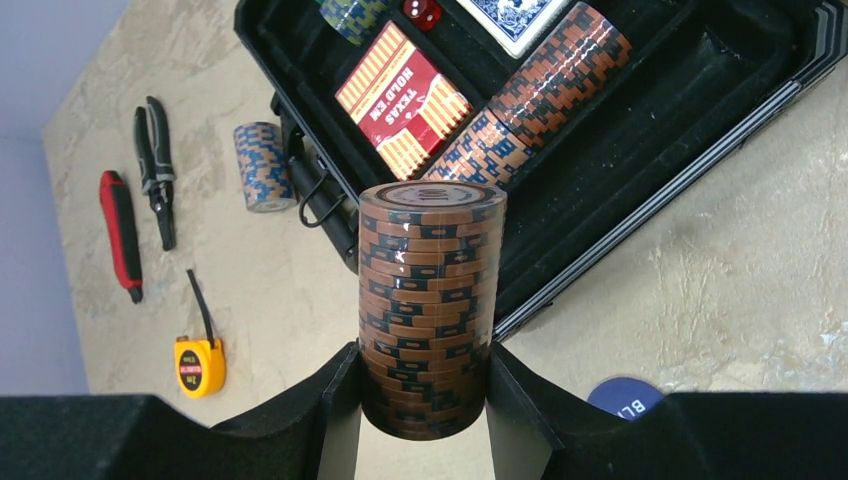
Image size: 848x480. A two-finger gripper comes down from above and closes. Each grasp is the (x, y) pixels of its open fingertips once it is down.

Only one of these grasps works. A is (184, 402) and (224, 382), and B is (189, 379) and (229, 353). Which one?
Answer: B

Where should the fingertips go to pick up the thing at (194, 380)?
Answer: [[203, 317], [216, 400]]

